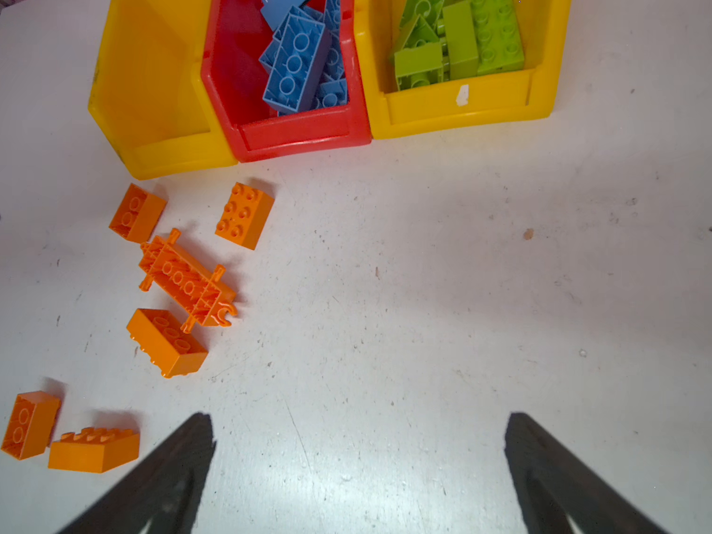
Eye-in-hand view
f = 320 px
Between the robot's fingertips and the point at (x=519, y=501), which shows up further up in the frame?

the robot's fingertips

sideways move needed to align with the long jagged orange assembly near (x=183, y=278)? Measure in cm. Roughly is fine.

15 cm to the left

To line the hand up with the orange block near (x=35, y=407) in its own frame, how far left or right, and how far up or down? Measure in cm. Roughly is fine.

30 cm to the left and 17 cm down

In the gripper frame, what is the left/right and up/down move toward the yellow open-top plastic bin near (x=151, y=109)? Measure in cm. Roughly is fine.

20 cm to the left and 6 cm up

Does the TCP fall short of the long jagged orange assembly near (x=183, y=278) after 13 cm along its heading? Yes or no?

yes

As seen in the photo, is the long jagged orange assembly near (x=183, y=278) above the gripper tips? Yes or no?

yes

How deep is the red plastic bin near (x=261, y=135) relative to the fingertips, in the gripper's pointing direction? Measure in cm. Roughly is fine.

21 cm

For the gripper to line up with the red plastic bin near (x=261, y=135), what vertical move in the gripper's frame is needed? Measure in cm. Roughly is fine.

5 cm up

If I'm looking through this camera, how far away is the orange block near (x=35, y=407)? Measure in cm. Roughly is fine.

30 cm

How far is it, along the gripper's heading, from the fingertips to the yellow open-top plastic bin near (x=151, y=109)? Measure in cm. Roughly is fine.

29 cm

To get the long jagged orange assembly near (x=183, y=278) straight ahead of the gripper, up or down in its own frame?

down

